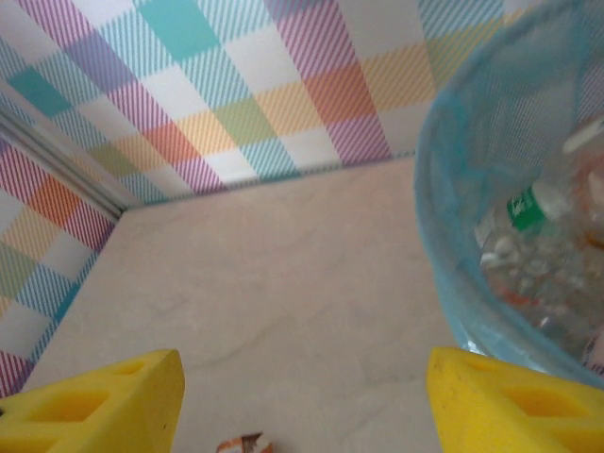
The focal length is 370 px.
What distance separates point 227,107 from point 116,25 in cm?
19.2

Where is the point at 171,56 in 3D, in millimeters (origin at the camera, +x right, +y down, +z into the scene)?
(-191, -260, 557)

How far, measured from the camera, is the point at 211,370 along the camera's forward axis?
51.1 cm

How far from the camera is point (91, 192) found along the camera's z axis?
0.88 meters

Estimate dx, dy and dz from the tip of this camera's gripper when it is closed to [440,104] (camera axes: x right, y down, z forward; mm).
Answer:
(77, -103, 110)

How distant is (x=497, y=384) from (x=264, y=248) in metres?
0.55

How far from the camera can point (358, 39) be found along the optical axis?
0.48 meters

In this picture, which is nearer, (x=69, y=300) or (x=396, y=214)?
(x=396, y=214)

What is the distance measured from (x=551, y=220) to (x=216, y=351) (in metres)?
0.45

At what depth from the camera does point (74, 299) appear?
2.720ft

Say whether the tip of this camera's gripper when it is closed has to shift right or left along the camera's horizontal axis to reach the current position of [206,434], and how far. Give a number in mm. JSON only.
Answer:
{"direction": "left", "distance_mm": 115}

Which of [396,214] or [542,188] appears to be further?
[396,214]

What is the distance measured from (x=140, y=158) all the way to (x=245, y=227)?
0.30 meters

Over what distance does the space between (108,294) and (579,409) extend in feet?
2.58

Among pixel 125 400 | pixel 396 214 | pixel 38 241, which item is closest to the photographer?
pixel 125 400

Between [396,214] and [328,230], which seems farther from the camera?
[328,230]

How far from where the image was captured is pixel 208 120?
0.65 meters

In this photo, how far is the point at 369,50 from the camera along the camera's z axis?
48.9 centimetres

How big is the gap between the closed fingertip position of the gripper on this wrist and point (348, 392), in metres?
0.36

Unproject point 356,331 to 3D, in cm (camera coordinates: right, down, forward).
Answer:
(7.2, 12.7, 45.3)

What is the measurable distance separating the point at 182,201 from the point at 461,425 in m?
0.79

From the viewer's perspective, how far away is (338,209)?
1.932 feet

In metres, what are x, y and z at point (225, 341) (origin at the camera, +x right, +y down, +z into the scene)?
(-0.104, 0.163, 0.532)

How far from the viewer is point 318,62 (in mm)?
517

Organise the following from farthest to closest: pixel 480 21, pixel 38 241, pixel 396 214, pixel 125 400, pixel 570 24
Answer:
pixel 38 241, pixel 396 214, pixel 480 21, pixel 570 24, pixel 125 400

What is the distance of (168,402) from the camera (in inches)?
3.36

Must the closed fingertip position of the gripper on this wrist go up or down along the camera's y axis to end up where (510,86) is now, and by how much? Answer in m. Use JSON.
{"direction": "up", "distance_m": 0.122}
